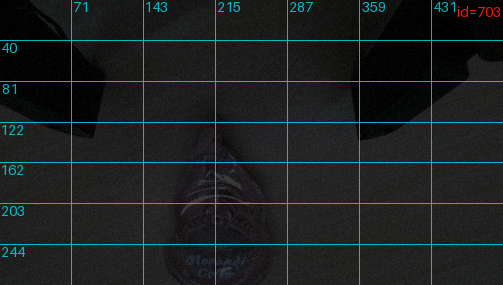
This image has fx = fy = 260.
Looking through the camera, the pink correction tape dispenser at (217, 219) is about 11.2 cm away.
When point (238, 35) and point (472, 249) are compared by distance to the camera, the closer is point (238, 35).
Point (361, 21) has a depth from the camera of 8.9 cm.
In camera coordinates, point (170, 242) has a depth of 12.0 cm.
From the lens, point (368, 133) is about 7.9 cm away.
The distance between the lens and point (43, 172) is 11.4 cm.
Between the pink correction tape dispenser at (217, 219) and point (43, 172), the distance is 8.1 cm.
